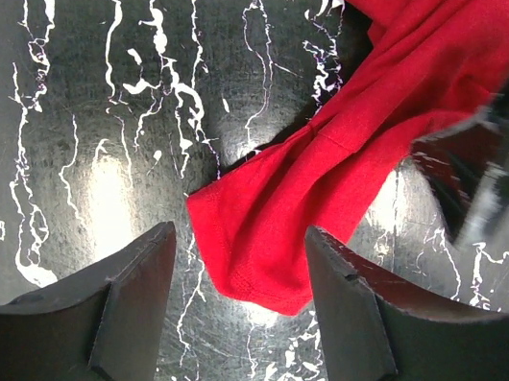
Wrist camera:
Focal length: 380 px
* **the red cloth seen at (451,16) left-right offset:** right 13 cm
